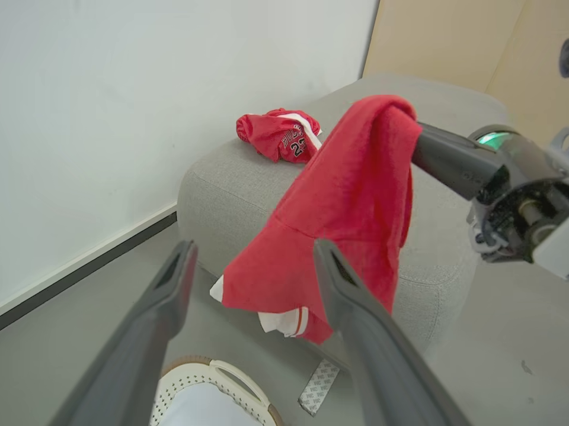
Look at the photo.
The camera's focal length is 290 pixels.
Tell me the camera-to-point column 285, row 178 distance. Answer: It's roughly 54.3cm from the lens.
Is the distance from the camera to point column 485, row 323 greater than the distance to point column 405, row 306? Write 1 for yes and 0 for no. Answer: 1
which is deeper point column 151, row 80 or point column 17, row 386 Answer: Point column 151, row 80 sits farther back.
